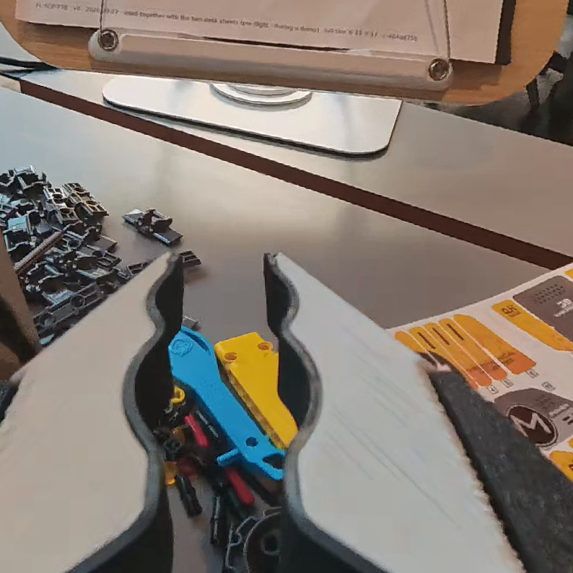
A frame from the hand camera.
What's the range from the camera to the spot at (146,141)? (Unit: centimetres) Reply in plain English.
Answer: The z-distance from the camera to the spot at (146,141) is 41 centimetres.
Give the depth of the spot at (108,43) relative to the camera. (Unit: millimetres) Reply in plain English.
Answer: The depth of the spot at (108,43) is 337 millimetres.
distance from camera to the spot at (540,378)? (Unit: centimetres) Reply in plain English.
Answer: The camera is separated from the spot at (540,378) by 27 centimetres.
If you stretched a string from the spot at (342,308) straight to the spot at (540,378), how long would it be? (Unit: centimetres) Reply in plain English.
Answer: Measured in 3D, the distance from the spot at (342,308) to the spot at (540,378) is 19 centimetres.
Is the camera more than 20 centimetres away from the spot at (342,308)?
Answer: No.
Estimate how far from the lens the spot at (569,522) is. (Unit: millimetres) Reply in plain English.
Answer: The camera is separated from the spot at (569,522) by 74 millimetres.
